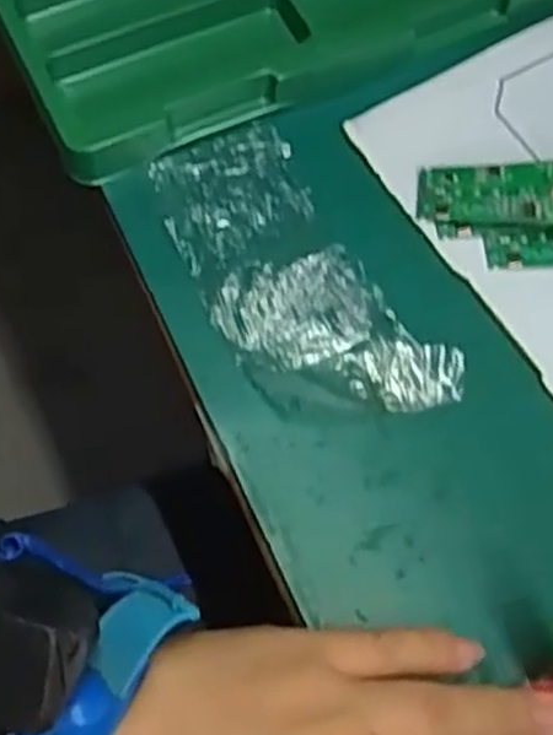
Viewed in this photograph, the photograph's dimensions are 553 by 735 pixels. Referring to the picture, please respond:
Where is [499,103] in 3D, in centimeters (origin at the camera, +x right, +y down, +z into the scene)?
(9.7, -11.5, 39.3)

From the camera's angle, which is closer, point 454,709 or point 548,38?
point 454,709

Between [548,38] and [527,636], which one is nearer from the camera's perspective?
[527,636]

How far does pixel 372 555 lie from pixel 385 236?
12.7 centimetres

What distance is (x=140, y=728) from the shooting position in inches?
9.81

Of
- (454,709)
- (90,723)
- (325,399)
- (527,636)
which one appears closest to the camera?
(90,723)

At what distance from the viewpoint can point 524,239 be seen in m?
0.36

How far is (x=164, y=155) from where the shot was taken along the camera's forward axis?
37.6 cm

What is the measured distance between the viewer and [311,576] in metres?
0.32

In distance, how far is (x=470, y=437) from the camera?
33.9 centimetres

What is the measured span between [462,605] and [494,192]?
0.16 metres

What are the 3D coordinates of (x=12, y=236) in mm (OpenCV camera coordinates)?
(-413, -206, 1394)

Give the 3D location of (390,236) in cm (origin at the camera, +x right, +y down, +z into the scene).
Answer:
(4.6, -5.3, 36.6)

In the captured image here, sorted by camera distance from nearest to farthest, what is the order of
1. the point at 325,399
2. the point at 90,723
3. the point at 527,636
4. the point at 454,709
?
the point at 90,723
the point at 454,709
the point at 527,636
the point at 325,399

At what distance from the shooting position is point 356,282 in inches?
13.73

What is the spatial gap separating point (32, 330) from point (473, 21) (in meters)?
1.18

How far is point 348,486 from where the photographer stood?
33.2cm

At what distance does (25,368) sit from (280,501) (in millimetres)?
1230

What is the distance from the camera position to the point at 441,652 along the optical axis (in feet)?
0.93

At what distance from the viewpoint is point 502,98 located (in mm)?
393

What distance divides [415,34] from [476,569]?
0.764 ft

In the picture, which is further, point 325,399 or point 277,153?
point 277,153

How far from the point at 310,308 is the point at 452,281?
59 mm
